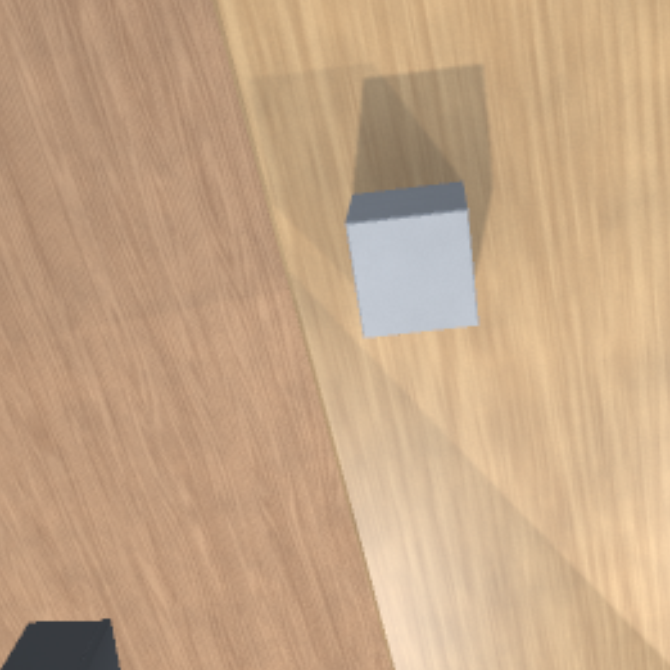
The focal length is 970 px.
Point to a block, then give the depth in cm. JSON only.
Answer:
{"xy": [412, 260], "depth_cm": 29.7}

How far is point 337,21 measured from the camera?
31.1cm

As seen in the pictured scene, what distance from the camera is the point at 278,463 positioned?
137.8 cm

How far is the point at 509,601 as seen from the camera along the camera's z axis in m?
0.382

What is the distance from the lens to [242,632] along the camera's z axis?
149.2cm

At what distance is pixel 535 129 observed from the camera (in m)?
0.316
